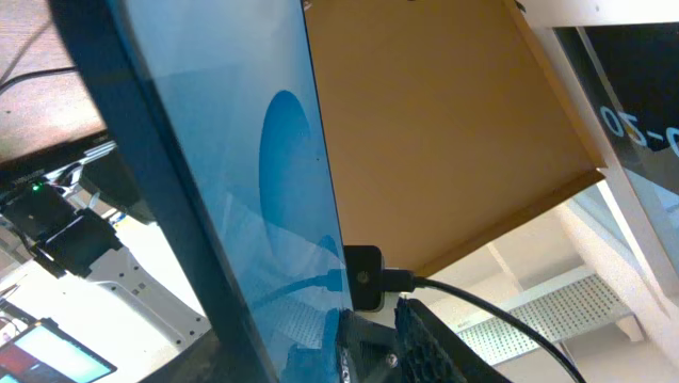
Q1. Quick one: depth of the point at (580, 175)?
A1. 0.938 m.

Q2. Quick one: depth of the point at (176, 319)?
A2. 0.483 m.

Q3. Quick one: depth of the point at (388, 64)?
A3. 0.871 m.

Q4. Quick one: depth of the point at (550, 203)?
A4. 0.930 m.

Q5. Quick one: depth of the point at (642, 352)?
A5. 2.054 m.

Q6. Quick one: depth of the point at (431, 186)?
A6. 0.960 m.

